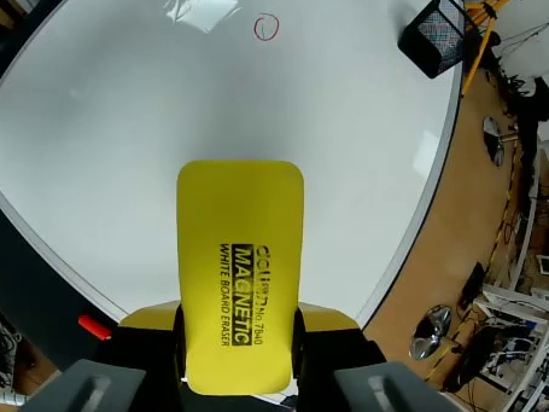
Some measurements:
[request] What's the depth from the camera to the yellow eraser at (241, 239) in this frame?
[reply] 9.5 cm
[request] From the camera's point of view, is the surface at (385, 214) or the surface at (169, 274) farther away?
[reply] The surface at (385, 214)
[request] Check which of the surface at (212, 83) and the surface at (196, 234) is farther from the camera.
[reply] The surface at (212, 83)
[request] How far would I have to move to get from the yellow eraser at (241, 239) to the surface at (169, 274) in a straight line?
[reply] 15.9 cm
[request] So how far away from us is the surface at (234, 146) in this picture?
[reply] 23.1 cm
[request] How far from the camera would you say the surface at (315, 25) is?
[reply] 25.0 cm
